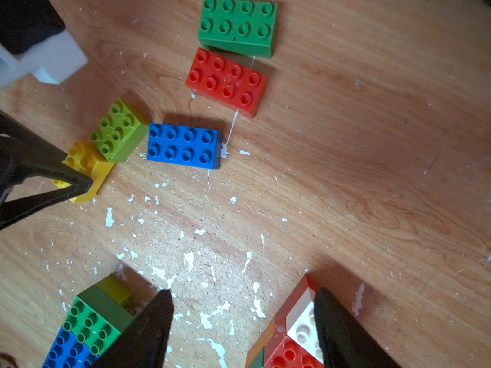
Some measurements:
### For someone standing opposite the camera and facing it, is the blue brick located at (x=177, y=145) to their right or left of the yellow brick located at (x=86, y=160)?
left

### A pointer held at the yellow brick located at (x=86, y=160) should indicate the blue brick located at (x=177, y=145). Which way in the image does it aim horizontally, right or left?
right

